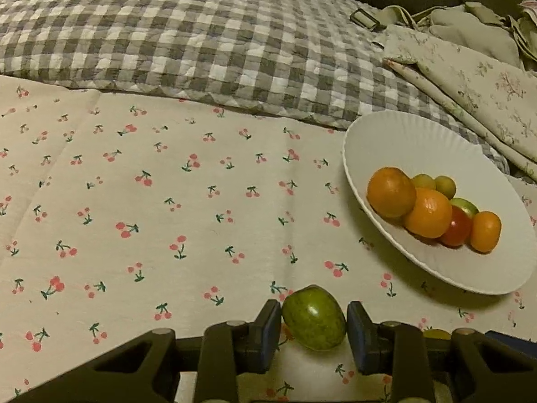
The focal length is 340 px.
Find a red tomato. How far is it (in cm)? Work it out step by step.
Position in the image: (459, 231)
Endpoints: (450, 247), (464, 211)
Size in pixels = √((464 − 450)² + (247 − 211)²) = 39 px
Actual size ≈ 3.3 cm
Distance = focal length × actual size / size in pixels = 340 × 3.3 / 39 = 28.8 cm
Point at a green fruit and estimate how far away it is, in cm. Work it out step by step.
Position in the image: (312, 313)
Endpoints: (298, 290), (332, 347)
Size in pixels = √((332 − 298)² + (347 − 290)²) = 66 px
Actual size ≈ 3.1 cm
Distance = focal length × actual size / size in pixels = 340 × 3.1 / 66 = 16.0 cm
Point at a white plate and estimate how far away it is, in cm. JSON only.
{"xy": [411, 143], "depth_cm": 34.0}
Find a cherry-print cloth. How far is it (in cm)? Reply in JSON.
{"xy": [109, 217], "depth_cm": 20.9}
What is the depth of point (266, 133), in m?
0.31
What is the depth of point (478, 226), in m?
0.27
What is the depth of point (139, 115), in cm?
27.3
